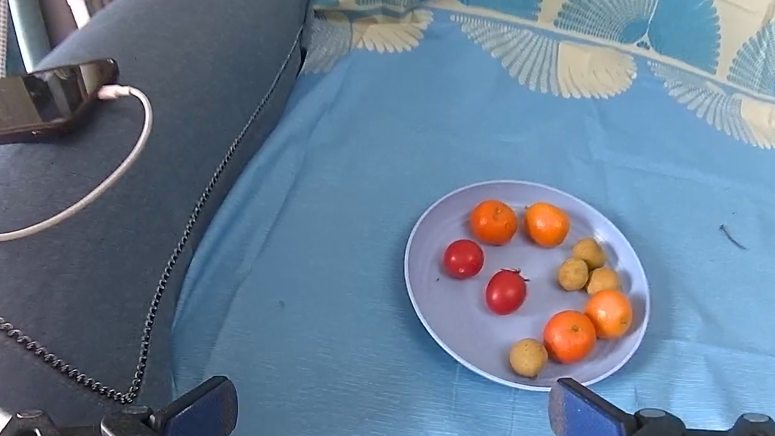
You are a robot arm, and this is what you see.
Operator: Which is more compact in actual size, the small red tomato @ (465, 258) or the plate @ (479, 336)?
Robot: the small red tomato
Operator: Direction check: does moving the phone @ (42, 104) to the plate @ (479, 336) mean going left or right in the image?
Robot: right
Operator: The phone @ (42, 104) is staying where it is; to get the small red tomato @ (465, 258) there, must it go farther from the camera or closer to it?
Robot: closer
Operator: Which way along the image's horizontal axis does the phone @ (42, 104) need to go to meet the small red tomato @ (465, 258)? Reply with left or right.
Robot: right
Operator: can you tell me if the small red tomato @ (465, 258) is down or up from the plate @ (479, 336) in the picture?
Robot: up
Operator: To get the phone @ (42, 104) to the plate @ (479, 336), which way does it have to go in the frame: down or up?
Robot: down
